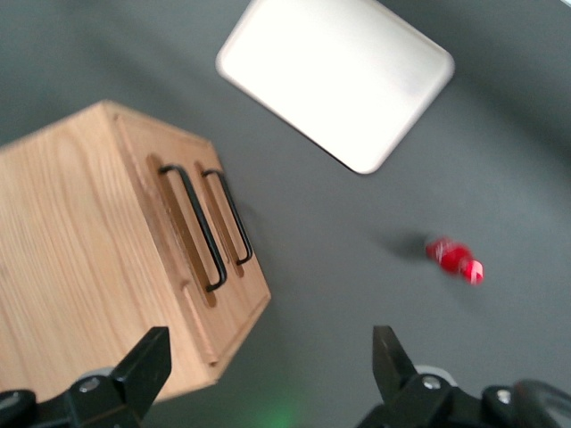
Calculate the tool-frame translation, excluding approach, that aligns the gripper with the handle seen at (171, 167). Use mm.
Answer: 140 mm to the left, then 76 mm up
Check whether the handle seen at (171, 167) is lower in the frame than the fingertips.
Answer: no
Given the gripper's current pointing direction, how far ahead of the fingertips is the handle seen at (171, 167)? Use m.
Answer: approx. 0.289 m
